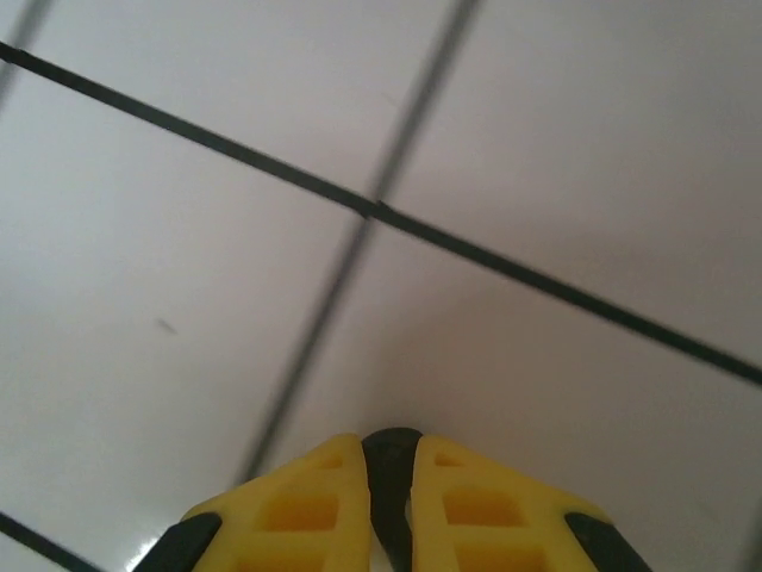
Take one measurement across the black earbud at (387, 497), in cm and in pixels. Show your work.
Physical size ≈ 2.4 cm
Endpoints: (383, 547), (393, 427)
Size in pixels = √((393 - 383)² + (547 - 427)²) = 120 px
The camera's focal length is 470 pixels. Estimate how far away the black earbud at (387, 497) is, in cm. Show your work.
Depth = focal length × physical size / size in pixels = 470 × 2.4 / 120 = 9.4 cm
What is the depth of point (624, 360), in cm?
9.7
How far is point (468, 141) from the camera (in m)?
0.104
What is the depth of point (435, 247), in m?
0.102
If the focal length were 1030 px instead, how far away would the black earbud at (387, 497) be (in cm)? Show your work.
Depth = focal length × physical size / size in pixels = 1030 × 2.4 / 120 = 20.6 cm
